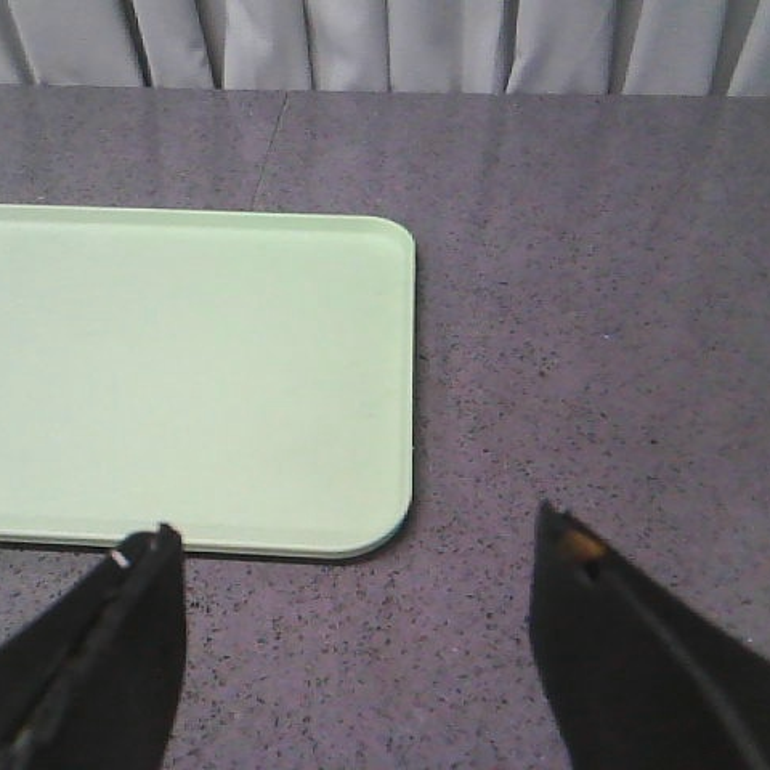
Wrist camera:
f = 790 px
- the tray @ <60, 372> left-right relation to gripper: left
- the tray @ <60, 372> approach depth from the jaw tips: 0.297 m
